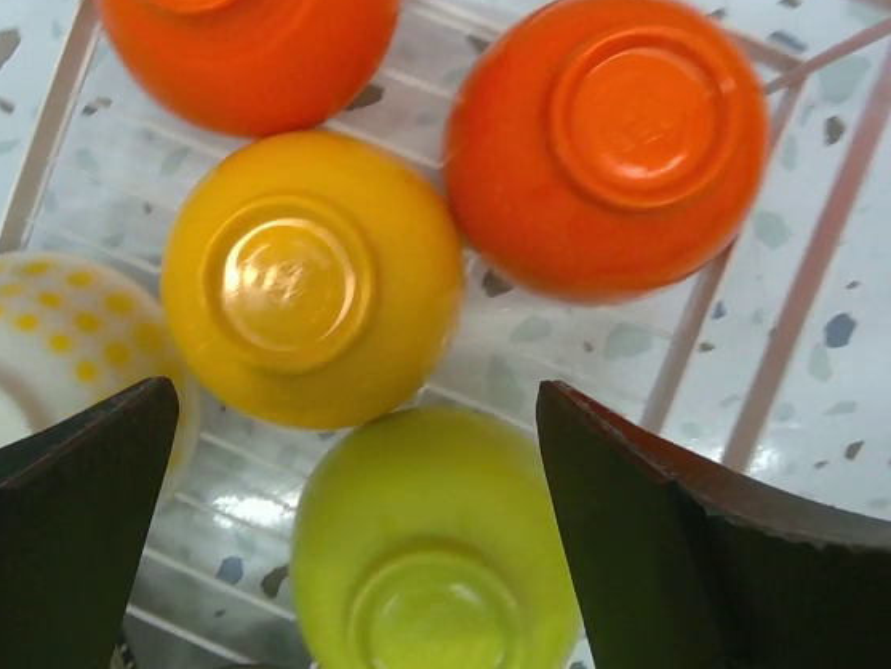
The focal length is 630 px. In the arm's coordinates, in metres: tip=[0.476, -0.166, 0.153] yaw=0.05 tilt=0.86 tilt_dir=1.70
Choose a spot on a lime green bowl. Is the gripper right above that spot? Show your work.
Lime green bowl: pixel (431, 565)
Where the gripper would land: (373, 370)
Offset right in the image ≈ 0.018 m
Offset up in the image ≈ -0.054 m
Image right, in the arm's axes = (cos(yaw), sin(yaw)) = (cos(0.05), sin(0.05)) = (0.999, 0.050)
Image up, in the arm's axes = (-sin(yaw), cos(yaw)) = (-0.050, 0.999)
Move = offset right * image right + offset up * image up = 0.018 * (0.999, 0.050) + (-0.054) * (-0.050, 0.999) = (0.021, -0.053) m
Goal = tip + move = (0.476, -0.166) + (0.021, -0.053) = (0.497, -0.219) m
Distance to move = sqrt(0.021^2 + (-0.053)^2) = 0.057 m
Lined up (within 0.02 m)? 0.057 >= 0.02, so no
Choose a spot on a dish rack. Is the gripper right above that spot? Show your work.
Dish rack: pixel (725, 364)
Where the gripper would land: (373, 370)
Offset right in the image ≈ 0.147 m
Offset up in the image ≈ -0.006 m
Image right, in the arm's axes = (cos(yaw), sin(yaw)) = (cos(0.05), sin(0.05)) = (0.999, 0.050)
Image up, in the arm's axes = (-sin(yaw), cos(yaw)) = (-0.050, 0.999)
Move = offset right * image right + offset up * image up = 0.147 * (0.999, 0.050) + (-0.006) * (-0.050, 0.999) = (0.147, 0.001) m
Goal = tip + move = (0.476, -0.166) + (0.147, 0.001) = (0.623, -0.165) m
Distance to move = sqrt(0.147^2 + 0.001^2) = 0.147 m
Lined up (within 0.02 m)? 0.147 >= 0.02, so no
